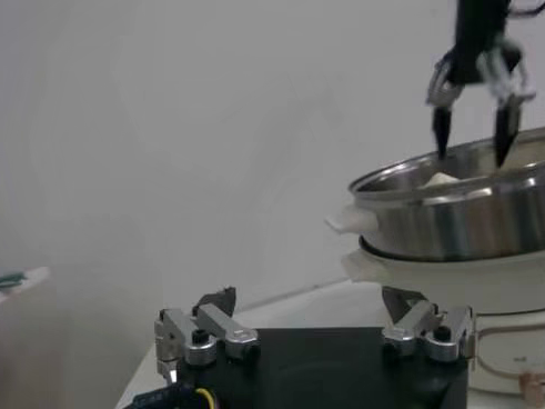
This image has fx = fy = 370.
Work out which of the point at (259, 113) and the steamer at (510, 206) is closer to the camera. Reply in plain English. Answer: Closer: the steamer at (510, 206)
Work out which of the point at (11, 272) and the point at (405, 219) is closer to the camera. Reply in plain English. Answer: Closer: the point at (405, 219)
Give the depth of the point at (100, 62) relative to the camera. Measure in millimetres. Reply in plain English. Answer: About 681 mm.
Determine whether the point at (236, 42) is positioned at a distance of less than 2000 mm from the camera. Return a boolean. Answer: True
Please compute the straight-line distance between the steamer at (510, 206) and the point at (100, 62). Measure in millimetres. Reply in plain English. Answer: 694 mm or so.
